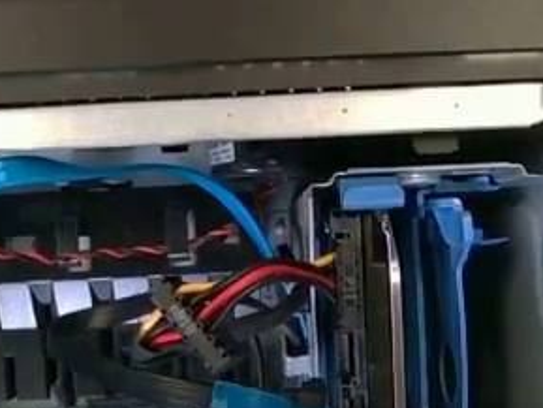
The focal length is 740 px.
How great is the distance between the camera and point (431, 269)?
0.797ft

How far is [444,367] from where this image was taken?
0.24 meters

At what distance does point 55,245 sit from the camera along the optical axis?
0.25 meters

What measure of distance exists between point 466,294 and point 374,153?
78 mm

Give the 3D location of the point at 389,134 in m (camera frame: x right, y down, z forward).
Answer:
(0.029, -0.017, 0.186)

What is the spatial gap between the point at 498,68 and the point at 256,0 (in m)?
0.06

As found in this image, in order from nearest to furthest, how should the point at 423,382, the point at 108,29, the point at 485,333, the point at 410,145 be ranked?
the point at 108,29
the point at 410,145
the point at 423,382
the point at 485,333

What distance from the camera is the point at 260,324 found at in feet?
0.67

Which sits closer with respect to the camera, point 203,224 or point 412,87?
point 412,87

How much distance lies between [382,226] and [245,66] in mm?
56

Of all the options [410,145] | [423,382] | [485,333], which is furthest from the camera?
[485,333]

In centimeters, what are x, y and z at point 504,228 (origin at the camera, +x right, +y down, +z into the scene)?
(7.4, 0.8, 23.5)

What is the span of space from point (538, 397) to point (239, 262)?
10.5 cm

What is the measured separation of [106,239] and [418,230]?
4.01 inches

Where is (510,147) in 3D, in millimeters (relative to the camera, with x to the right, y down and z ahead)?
(64, -15, 199)

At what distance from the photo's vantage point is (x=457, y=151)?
0.663ft

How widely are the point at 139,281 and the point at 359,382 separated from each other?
89 millimetres

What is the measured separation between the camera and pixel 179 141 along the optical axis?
18.3 centimetres

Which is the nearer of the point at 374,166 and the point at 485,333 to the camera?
the point at 374,166

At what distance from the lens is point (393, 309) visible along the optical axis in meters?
0.20

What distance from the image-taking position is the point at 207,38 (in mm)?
183

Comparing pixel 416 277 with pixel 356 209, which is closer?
pixel 356 209

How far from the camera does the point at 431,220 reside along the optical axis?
22.9 cm
